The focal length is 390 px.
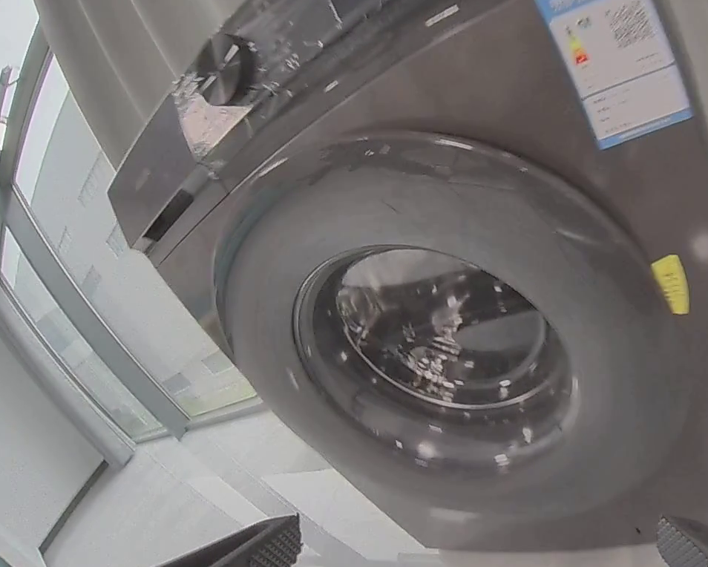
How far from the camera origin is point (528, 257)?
0.951 feet

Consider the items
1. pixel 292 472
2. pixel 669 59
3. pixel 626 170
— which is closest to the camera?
pixel 669 59

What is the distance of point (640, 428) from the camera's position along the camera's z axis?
1.012 ft

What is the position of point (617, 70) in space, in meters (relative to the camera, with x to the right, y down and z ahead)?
(0.158, -0.145, 0.194)

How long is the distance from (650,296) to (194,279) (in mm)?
506

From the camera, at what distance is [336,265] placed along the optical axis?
1.287ft

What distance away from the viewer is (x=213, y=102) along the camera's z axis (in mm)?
348

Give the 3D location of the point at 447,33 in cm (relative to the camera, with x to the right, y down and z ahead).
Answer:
(5.4, -17.2, 23.5)

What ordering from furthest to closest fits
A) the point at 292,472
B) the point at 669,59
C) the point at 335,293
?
the point at 292,472 → the point at 335,293 → the point at 669,59

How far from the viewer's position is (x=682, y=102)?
180 mm

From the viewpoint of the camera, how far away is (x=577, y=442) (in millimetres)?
358

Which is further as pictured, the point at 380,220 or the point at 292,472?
the point at 292,472

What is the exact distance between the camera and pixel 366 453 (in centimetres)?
49.0

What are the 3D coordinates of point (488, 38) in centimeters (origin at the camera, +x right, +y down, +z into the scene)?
(7.9, -16.6, 22.5)

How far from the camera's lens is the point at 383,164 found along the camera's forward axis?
0.312 m

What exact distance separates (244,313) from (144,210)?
176 millimetres

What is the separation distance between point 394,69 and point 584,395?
13.39 inches

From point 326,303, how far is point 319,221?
0.355 feet

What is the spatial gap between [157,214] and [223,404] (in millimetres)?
2056

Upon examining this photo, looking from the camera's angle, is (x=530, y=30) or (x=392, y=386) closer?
(x=530, y=30)

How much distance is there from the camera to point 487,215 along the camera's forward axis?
11.46 inches

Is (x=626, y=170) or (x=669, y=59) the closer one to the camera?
(x=669, y=59)

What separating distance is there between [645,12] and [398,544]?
3.157 ft
